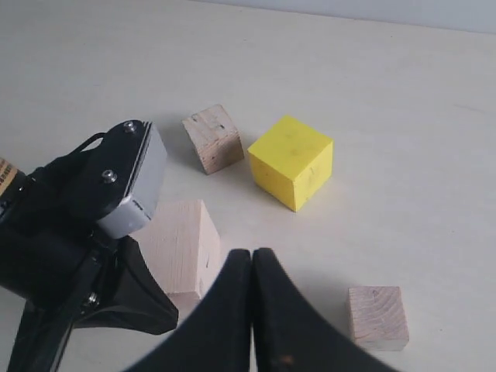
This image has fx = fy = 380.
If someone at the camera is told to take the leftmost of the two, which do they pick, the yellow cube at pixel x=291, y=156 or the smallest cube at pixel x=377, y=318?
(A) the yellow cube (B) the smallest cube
(A)
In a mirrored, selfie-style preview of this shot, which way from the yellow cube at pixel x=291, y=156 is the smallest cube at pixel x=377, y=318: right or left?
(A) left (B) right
(A)
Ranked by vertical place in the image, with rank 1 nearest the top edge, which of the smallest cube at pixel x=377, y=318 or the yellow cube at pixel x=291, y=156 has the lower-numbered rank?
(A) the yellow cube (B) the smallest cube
(A)
